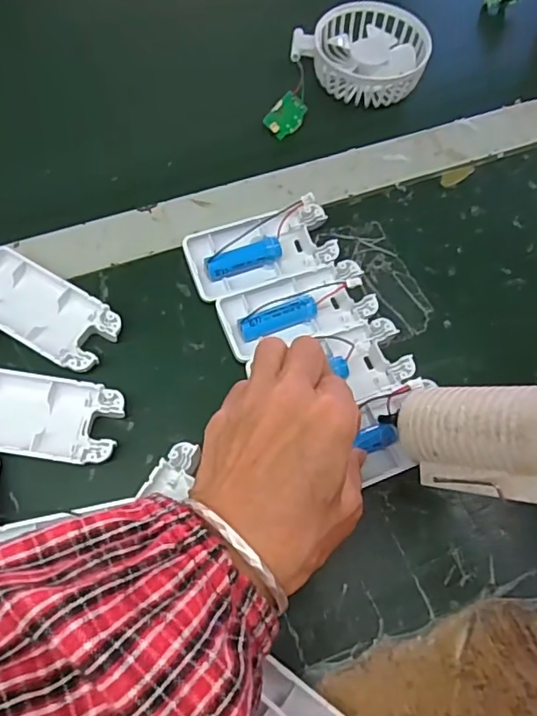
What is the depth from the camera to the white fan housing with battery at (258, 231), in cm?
35.2
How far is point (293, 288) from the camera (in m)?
0.332
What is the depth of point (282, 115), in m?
0.413
